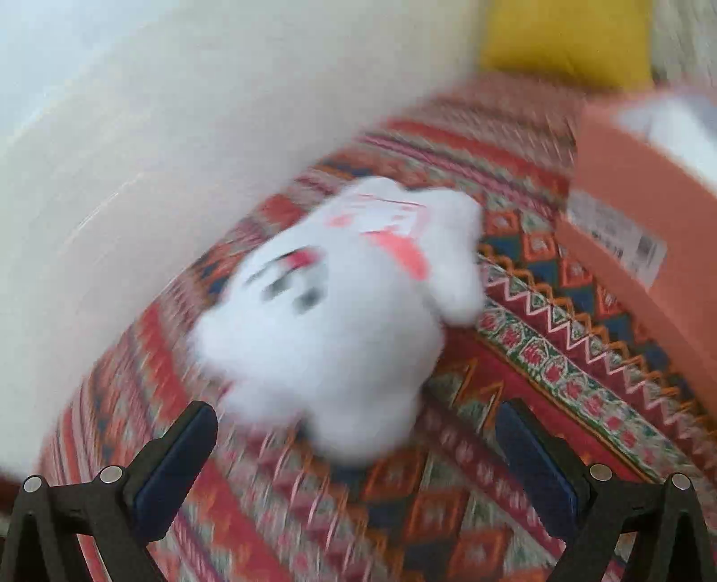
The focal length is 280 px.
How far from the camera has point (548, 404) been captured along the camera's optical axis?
16.5cm

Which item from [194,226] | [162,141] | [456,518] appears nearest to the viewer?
[456,518]

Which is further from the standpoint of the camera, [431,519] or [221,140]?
[221,140]

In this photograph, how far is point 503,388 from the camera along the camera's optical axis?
18.6 centimetres

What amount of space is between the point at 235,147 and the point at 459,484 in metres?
0.48

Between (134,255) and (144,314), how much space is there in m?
0.11

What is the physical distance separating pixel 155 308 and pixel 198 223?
16.2 centimetres

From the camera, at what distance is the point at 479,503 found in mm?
145

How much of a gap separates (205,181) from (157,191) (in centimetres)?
7.5

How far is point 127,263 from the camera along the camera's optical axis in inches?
12.59

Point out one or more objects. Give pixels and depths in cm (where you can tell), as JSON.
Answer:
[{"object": "patterned bedspread", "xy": [516, 358], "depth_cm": 19.4}, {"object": "white plush toy", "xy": [341, 291]}]

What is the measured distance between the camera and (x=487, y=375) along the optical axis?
19.6 cm

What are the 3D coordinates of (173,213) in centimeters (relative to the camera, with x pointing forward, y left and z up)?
(33.8, 27.7, 13.2)

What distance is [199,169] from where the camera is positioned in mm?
330

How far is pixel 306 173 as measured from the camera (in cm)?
44.4

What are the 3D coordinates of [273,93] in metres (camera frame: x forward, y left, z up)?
(0.327, 0.130, 0.321)

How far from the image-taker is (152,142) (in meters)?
0.26

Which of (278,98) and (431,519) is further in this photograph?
(278,98)
